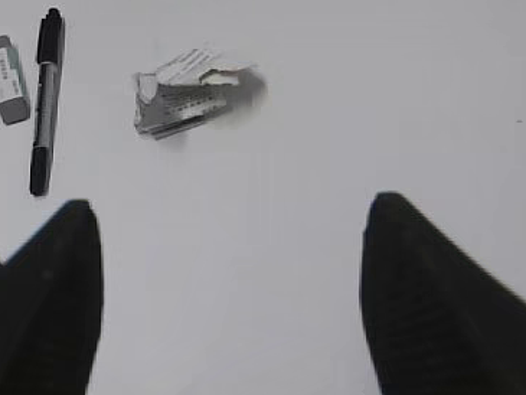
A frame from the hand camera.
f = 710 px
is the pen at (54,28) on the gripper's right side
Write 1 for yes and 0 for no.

0

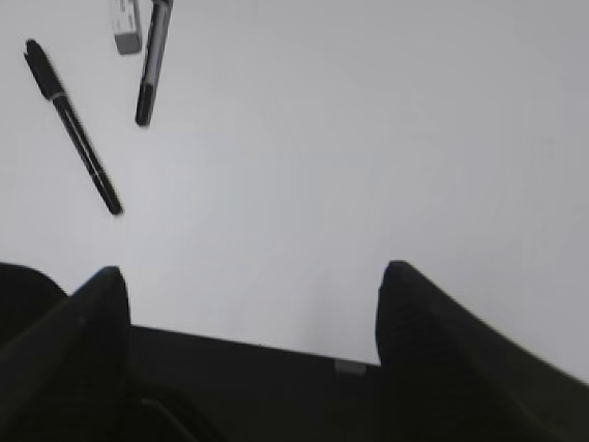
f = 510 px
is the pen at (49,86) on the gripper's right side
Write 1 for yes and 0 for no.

0

